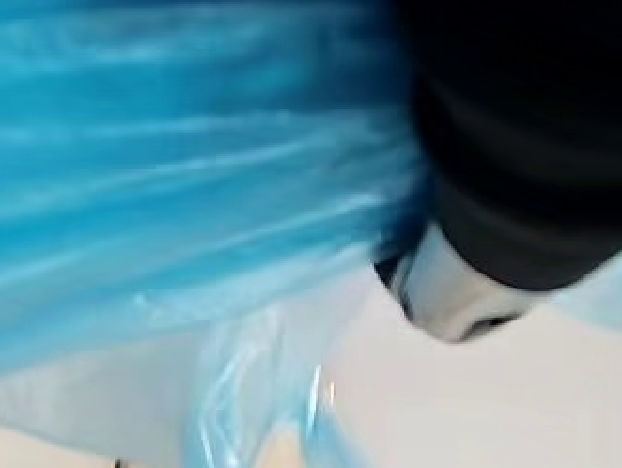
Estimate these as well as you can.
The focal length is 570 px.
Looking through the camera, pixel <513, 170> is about 2.5 in away.
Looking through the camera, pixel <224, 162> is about 3.6 in away.
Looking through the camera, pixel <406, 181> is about 3.8 in away.
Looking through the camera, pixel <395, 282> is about 4.0 in away.
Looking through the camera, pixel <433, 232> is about 3.4 in away.
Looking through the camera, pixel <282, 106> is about 3.5 in away.
